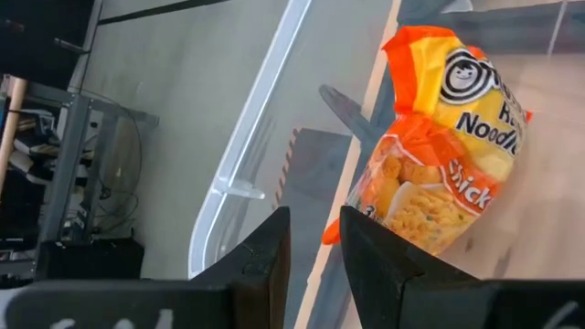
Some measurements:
Could you estimate how far the orange-yellow packet at column 439, row 146 is from the camera? [cm] Roughly is fine. Just the number.
13
Guess how far pixel column 406, row 211 is from the lens. [cm] Roughly is fine. Just the number.
13
Which has the lower depth value, pixel column 163, row 33 or pixel column 579, row 269?
pixel column 579, row 269
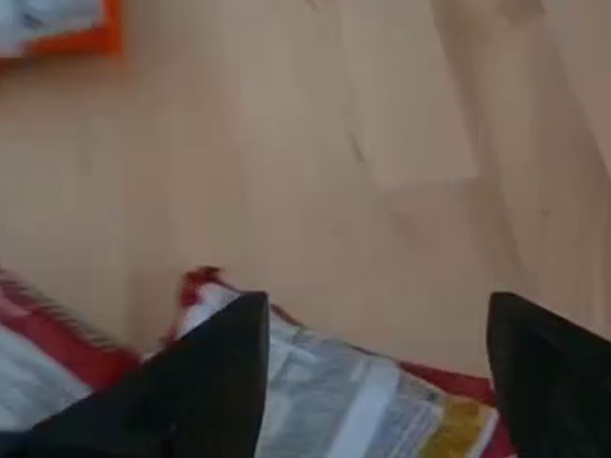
Could you estimate how far the red packet at column 367, row 440 is from the camera? [cm] Roughly is fine. Just the number.
16
Guess how far pixel column 66, row 423 is from the lens. [cm] Roughly is fine. Just the number.
6
Which has the lower depth value, pixel column 261, row 399 or pixel column 556, row 19?
pixel column 261, row 399
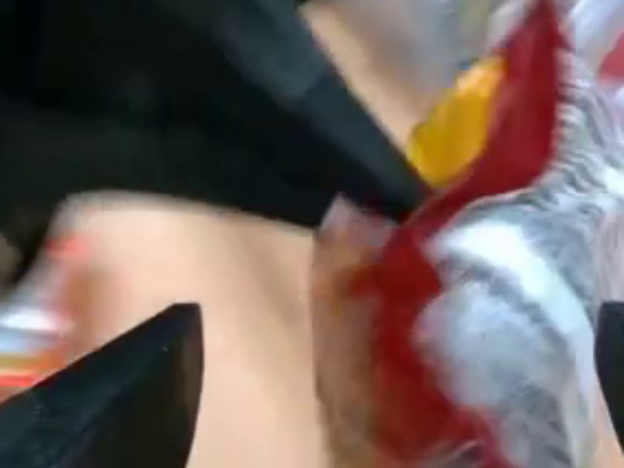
Could you estimate how far the packet at column 491, row 354 is from the camera? [cm] Roughly is fine. Just the number.
11
Guess how far pixel column 207, row 110 is from the lens. [cm] Roughly is fine. Just the number.
13
Which has the lower depth value, pixel column 315, row 1 or pixel column 130, row 462?
pixel column 130, row 462
